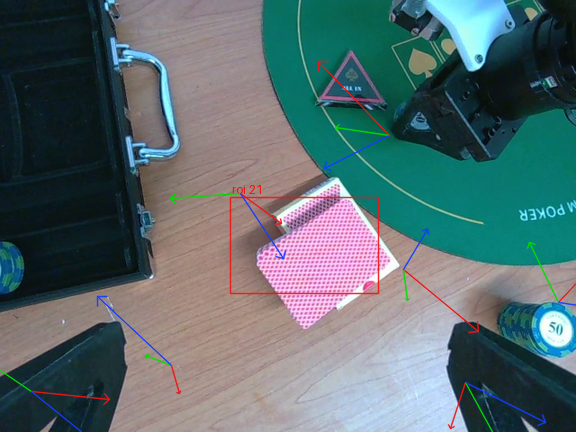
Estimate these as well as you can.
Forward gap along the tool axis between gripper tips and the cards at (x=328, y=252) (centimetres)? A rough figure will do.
Approx. 17 centimetres
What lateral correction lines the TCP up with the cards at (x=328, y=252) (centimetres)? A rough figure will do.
3 centimetres to the right
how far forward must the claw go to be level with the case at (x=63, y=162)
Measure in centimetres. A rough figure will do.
Approx. 21 centimetres
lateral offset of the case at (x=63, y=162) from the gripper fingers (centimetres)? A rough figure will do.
19 centimetres to the left
